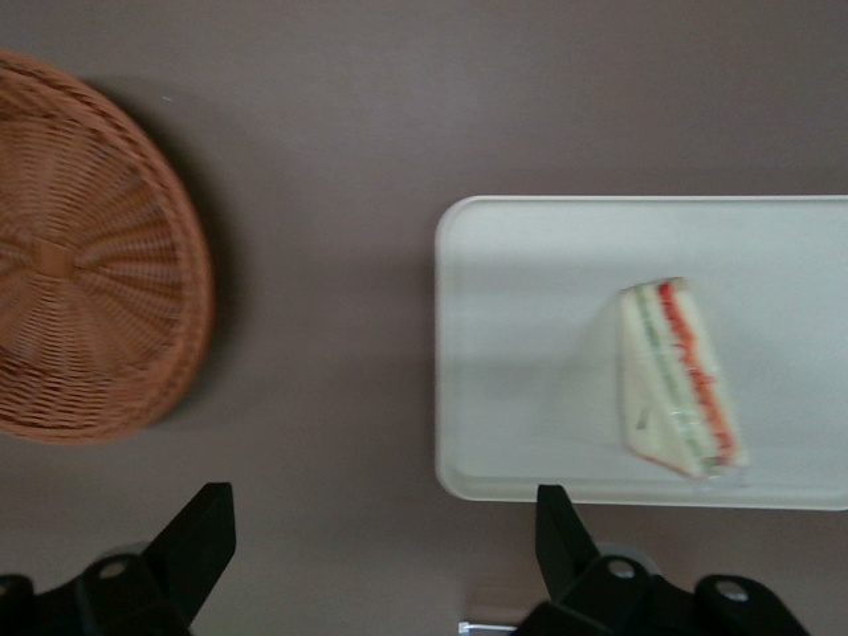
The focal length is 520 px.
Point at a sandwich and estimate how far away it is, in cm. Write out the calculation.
Pixel: (680, 376)
Endpoints: (636, 286), (695, 477)
Size in the image = sqrt((695 - 636)**2 + (477 - 286)**2) = 200 px
Actual size ~ 14.8 cm
Distance from the camera = focal length * actual size / size in the image = 520 * 14.8 / 200 = 38.5 cm
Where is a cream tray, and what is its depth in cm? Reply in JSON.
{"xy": [530, 345], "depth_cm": 42.2}
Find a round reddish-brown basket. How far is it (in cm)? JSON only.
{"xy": [80, 278], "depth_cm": 41.8}
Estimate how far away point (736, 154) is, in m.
0.367
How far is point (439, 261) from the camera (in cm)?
40.6
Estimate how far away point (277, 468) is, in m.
0.475
